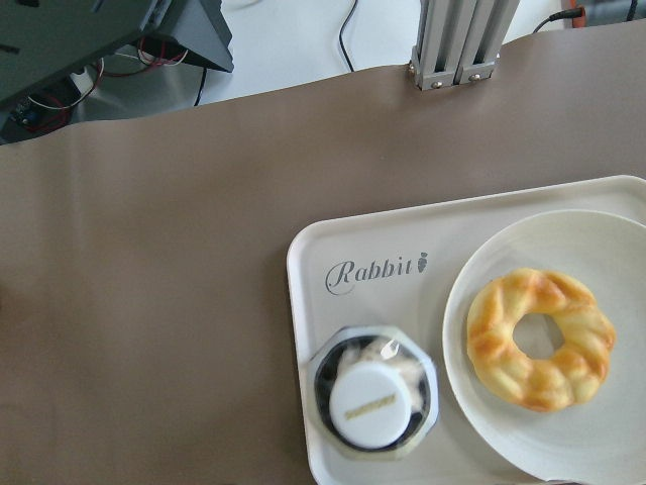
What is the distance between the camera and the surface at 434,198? 39.4 cm or so.
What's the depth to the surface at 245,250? Roughly 40.7 cm from the viewpoint.
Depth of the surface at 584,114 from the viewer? Around 39.0 cm.
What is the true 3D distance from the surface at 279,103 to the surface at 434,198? My estimate is 16.6 cm.
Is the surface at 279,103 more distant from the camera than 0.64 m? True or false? False
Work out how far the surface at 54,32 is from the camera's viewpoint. That's 44.6 cm.
